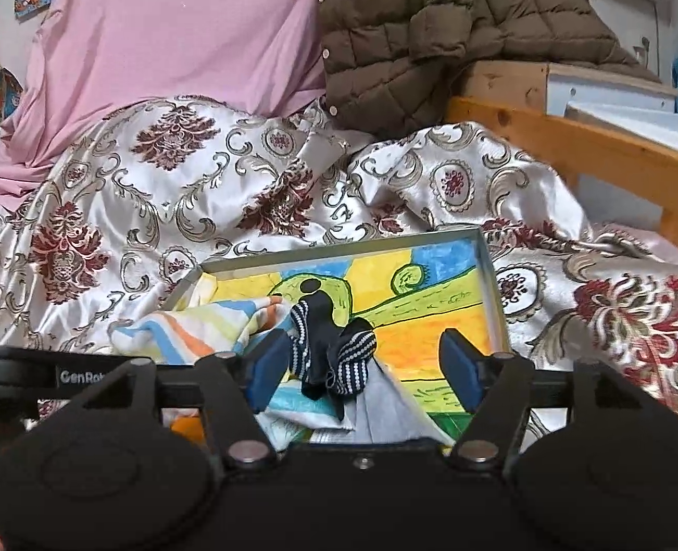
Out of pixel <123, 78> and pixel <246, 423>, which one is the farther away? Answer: pixel <123, 78>
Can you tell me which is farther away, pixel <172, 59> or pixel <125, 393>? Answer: pixel <172, 59>
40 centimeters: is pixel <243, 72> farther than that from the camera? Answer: yep
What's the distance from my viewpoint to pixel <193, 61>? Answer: 78.8 centimeters
